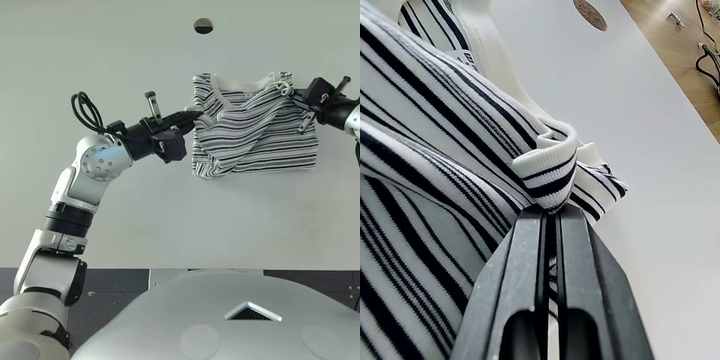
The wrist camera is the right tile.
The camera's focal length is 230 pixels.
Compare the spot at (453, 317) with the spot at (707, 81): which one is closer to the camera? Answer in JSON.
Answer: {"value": "spot at (453, 317)"}
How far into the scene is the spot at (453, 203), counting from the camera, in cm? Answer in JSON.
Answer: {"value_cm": 9.1}
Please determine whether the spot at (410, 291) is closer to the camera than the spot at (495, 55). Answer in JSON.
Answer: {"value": true}
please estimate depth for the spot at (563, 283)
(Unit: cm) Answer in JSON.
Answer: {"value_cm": 5.8}
